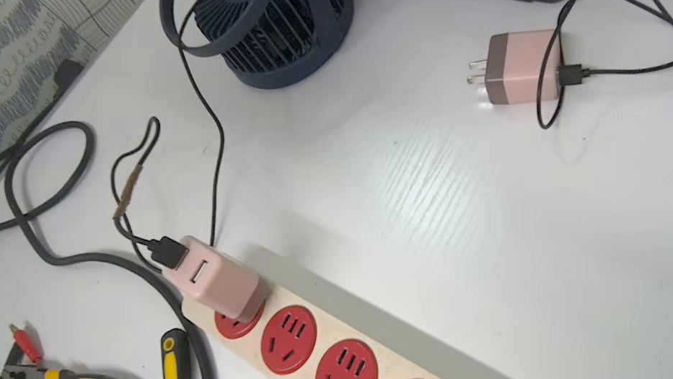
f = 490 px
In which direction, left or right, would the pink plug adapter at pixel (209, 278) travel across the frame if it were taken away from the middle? left
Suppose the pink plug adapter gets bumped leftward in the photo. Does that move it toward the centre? no
